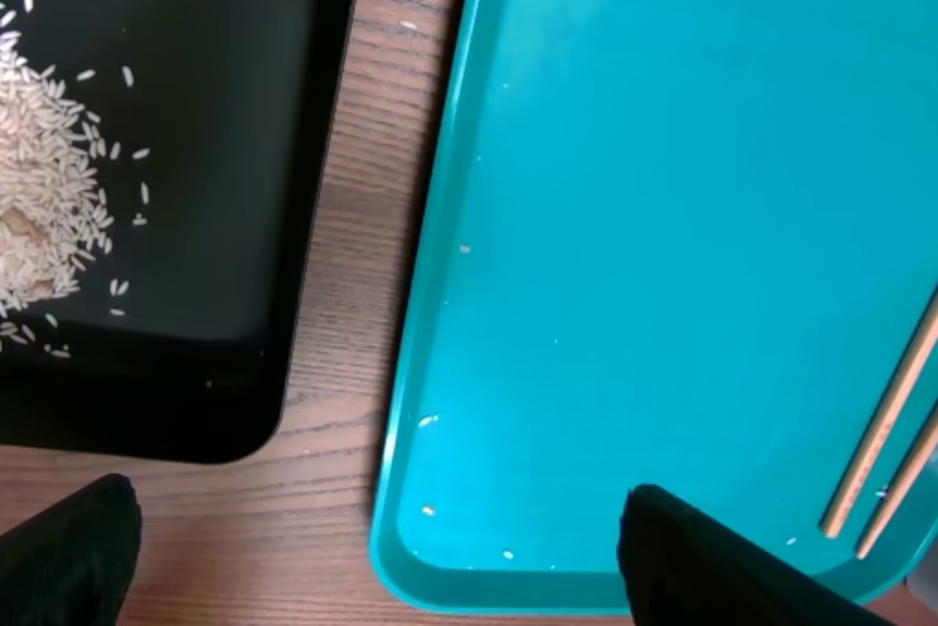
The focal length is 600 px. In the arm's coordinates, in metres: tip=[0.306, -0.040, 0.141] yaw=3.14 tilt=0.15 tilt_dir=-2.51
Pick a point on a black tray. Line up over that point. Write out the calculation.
Black tray: pixel (227, 30)
Spot straight below the gripper: (335, 246)
Gap right in the image ≈ -0.034 m
Gap up in the image ≈ 0.077 m
Image right, in the arm's axes = (cos(yaw), sin(yaw)) = (cos(3.14), sin(3.14)) = (-1.000, 0.002)
Image up, in the arm's axes = (-sin(yaw), cos(yaw)) = (-0.002, -1.000)
Move = gap right × image right + gap up × image up = -0.034 × (-1.000, 0.002) + 0.077 × (-0.002, -1.000) = (0.034, -0.077) m
Goal = tip + move = (0.306, -0.040) + (0.034, -0.077) = (0.340, -0.117) m
Distance to move = √(0.034² + (-0.077)²) = 0.084 m
Already lined up (within 0.02 m)? 0.084 ≥ 0.02, so no
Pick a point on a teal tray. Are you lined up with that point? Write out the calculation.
Teal tray: pixel (697, 208)
Spot straight below the gripper: (335, 246)
Gap right in the image ≈ 0.147 m
Gap up in the image ≈ 0.013 m
Image right, in the arm's axes = (cos(yaw), sin(yaw)) = (cos(3.14), sin(3.14)) = (-1.000, 0.002)
Image up, in the arm's axes = (-sin(yaw), cos(yaw)) = (-0.002, -1.000)
Move = gap right × image right + gap up × image up = 0.147 × (-1.000, 0.002) + 0.013 × (-0.002, -1.000) = (-0.147, -0.013) m
Goal = tip + move = (0.306, -0.040) + (-0.147, -0.013) = (0.159, -0.053) m
Distance to move = √((-0.147)² + (-0.013)²) = 0.148 m
Lined up (within 0.02 m)? 0.148 ≥ 0.02, so no
